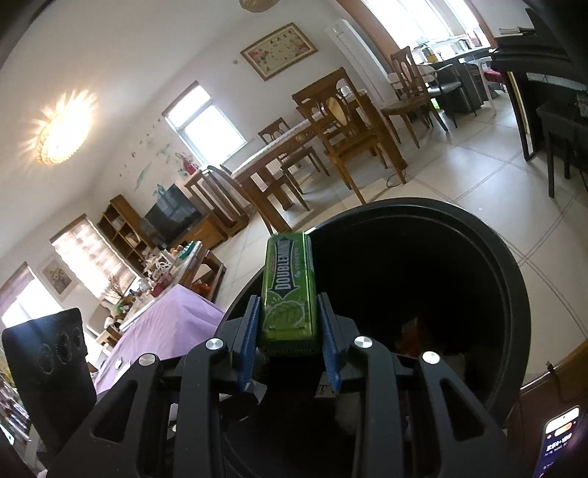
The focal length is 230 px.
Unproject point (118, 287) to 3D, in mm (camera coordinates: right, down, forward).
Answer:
(-3278, 778, 3444)

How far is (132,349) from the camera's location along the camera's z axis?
413 millimetres

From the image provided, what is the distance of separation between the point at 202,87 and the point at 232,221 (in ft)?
7.45

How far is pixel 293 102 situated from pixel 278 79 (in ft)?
1.43

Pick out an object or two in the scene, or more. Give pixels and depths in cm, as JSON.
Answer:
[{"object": "green gum pack", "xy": [289, 289], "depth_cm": 12.3}]

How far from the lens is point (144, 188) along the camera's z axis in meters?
3.52

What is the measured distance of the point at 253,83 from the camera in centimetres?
270.0

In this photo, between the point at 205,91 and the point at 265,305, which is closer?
the point at 265,305

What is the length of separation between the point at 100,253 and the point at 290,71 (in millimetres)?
4774

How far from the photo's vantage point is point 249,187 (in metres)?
1.98

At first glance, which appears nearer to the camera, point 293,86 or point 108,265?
point 293,86

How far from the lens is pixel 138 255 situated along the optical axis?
3.92 meters

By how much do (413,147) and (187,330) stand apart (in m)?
2.43

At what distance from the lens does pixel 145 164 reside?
3.30 m

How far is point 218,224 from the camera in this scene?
3362mm

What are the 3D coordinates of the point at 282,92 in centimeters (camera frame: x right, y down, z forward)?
(-9.1, -225.2, 277.5)

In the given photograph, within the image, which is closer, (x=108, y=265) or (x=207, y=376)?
(x=207, y=376)

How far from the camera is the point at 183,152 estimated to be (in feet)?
10.59
